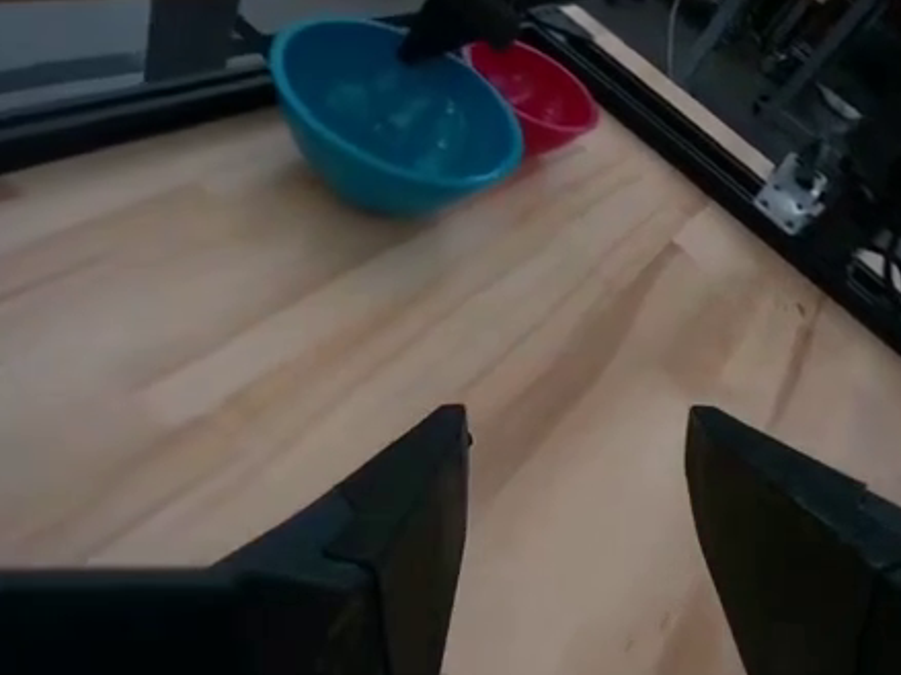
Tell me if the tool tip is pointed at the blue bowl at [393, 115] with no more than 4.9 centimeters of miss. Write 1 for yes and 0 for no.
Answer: 0
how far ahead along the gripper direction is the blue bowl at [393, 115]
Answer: 372 millimeters
